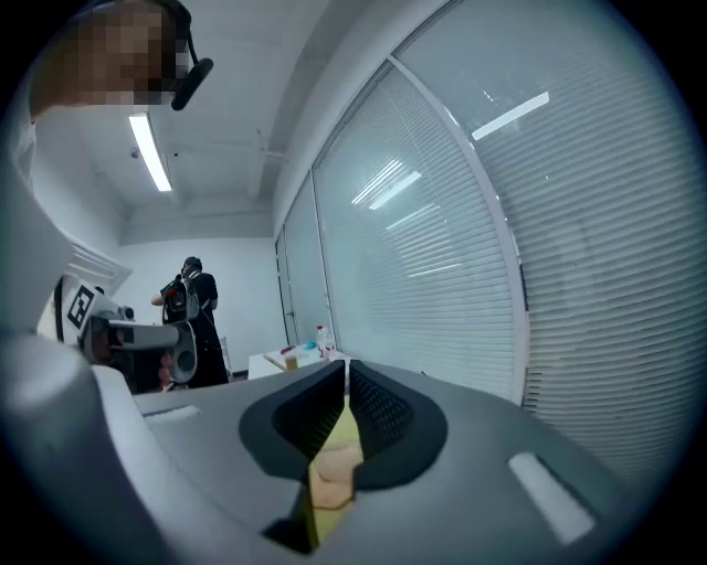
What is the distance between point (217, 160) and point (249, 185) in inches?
30.33

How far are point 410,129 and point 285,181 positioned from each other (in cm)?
210.2

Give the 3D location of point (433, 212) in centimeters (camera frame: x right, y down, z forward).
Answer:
(30.2, -23.4, 53.7)

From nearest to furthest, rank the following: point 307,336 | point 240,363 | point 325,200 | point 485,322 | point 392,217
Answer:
point 485,322 < point 392,217 < point 325,200 < point 307,336 < point 240,363

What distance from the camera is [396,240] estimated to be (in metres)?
0.70

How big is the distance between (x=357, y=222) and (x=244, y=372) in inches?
120.90

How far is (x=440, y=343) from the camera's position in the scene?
554 millimetres

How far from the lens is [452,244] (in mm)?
495

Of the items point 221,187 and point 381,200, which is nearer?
point 381,200

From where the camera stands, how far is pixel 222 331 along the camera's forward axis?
233.0cm

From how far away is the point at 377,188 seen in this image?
2.478 ft

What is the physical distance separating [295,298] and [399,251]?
1.67 meters

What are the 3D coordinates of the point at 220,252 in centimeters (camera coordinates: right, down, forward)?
(-230.4, -45.3, 252.5)

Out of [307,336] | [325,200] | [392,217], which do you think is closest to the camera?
[392,217]

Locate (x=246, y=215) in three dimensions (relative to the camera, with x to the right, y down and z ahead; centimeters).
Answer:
(-202.0, -122.2, 287.5)

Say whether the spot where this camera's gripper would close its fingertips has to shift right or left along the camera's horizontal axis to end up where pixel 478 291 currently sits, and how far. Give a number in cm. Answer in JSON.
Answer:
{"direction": "right", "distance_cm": 40.5}

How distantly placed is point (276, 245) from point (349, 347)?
2.60 m

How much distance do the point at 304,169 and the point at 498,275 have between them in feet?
5.96

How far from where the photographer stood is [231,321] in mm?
2439

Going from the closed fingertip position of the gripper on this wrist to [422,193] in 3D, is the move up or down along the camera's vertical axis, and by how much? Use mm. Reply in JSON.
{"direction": "up", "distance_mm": 371}

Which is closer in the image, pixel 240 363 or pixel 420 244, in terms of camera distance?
pixel 420 244

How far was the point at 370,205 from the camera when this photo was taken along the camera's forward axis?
808 millimetres

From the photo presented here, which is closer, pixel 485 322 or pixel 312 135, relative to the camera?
pixel 485 322

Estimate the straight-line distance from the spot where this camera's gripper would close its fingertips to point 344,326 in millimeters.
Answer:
1042

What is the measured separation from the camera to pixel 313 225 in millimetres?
1404

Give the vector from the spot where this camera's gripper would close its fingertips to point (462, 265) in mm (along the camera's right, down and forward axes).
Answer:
(370, -92, 367)

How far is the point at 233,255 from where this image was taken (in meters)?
2.65
